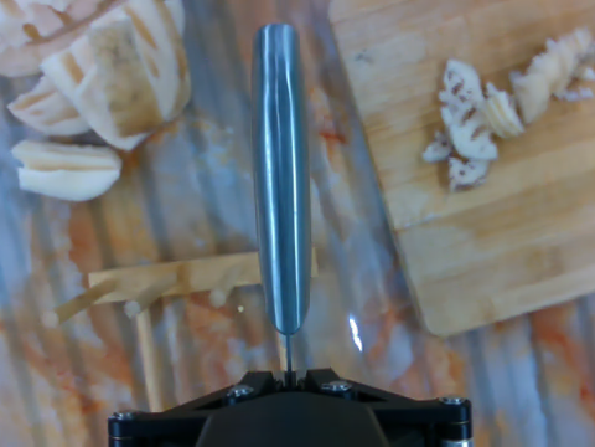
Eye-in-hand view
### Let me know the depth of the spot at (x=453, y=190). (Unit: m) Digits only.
0.378

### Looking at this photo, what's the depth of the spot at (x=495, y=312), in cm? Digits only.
38.2

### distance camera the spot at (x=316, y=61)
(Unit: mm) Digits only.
391

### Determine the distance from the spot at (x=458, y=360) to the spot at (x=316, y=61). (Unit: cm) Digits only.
23.4

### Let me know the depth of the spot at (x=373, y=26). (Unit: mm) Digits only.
373

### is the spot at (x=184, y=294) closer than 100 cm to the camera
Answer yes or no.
yes

